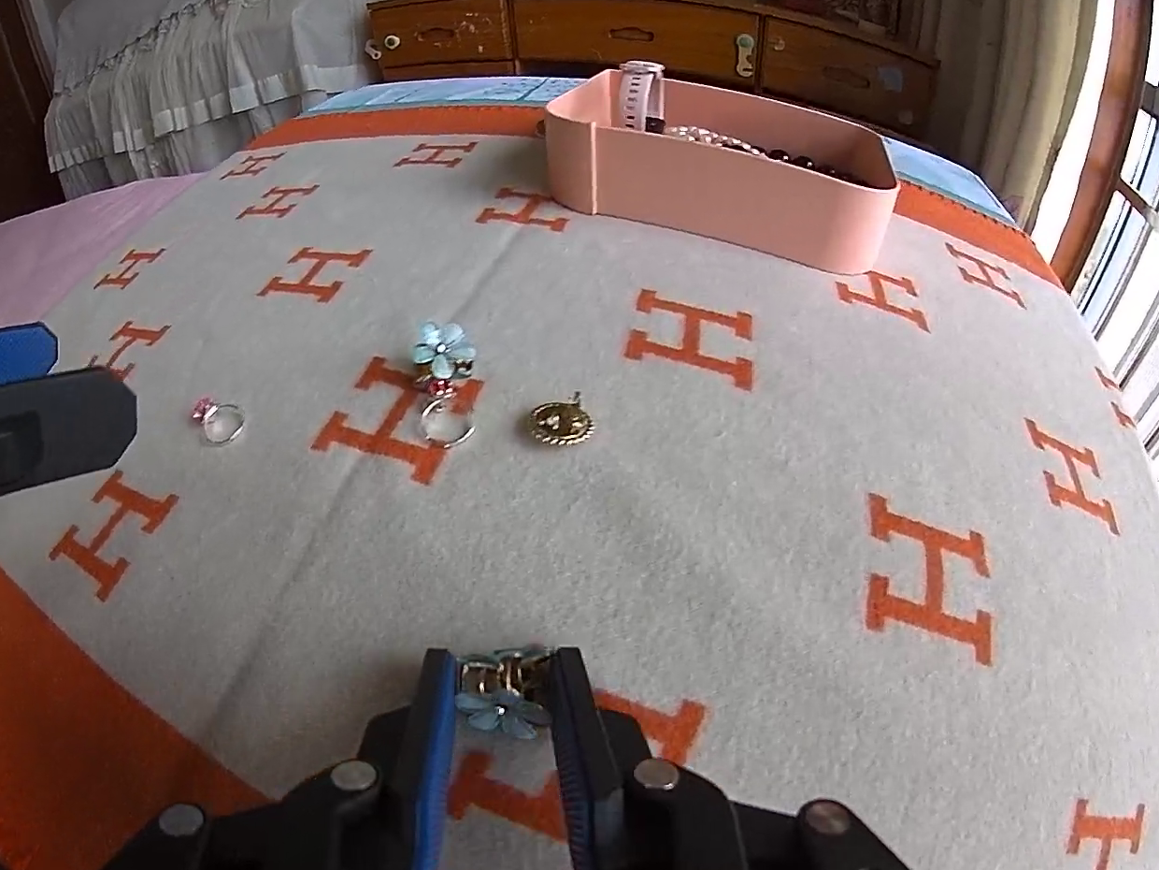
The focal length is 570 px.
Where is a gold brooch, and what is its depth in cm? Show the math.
Position in the image: (558, 423)
Opposite edges: (530, 434), (588, 414)
Span in the image = sqrt((588 - 530)**2 + (434 - 414)**2) = 61 px
Real span ~ 1.9 cm
Depth = focal length * real span / span in the image = 570 * 1.9 / 61 = 17.8 cm
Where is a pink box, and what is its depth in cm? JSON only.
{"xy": [761, 203], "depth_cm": 20.4}
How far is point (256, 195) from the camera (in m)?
0.323
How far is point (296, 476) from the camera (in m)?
0.173
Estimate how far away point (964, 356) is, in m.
0.178
